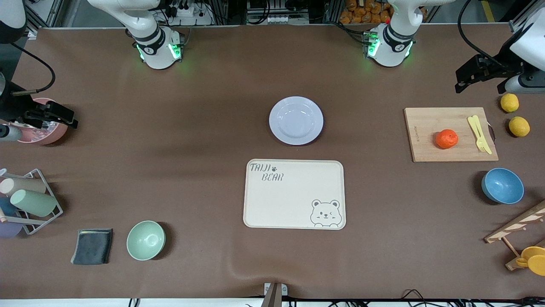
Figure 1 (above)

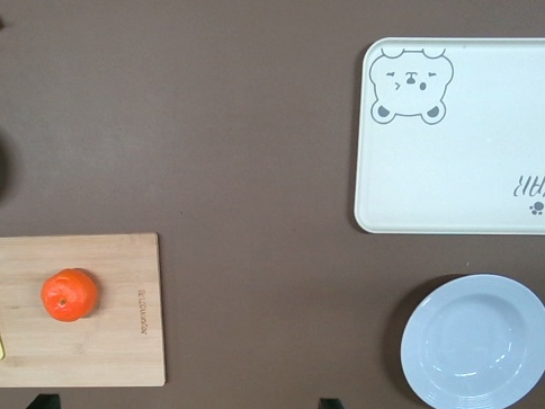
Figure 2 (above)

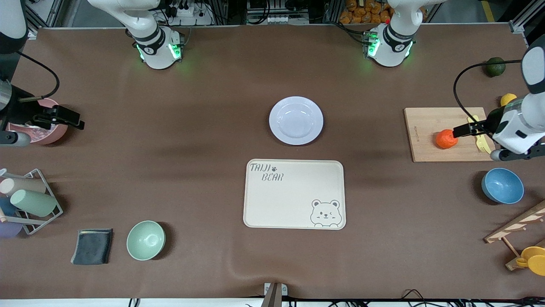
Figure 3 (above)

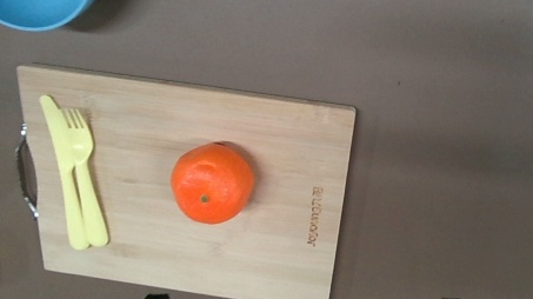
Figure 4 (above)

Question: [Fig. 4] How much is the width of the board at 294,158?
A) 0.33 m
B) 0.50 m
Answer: A

